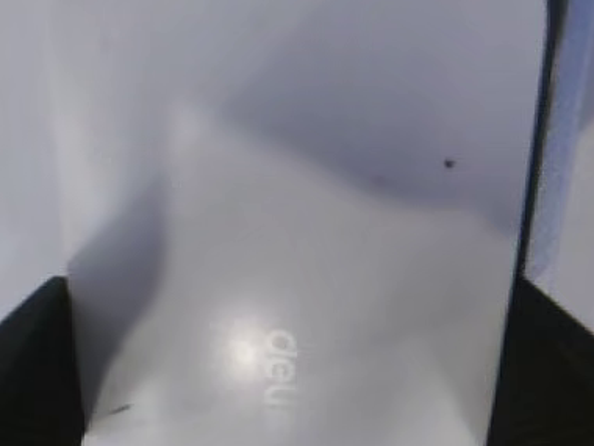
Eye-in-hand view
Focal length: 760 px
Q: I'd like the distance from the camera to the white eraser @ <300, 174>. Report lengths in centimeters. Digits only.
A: 10
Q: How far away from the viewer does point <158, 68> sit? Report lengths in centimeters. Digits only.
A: 10
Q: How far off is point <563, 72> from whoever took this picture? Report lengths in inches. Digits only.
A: 5
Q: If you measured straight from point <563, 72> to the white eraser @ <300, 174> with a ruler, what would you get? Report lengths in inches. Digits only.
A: 2
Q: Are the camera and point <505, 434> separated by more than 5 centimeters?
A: yes
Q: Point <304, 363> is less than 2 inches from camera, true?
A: no
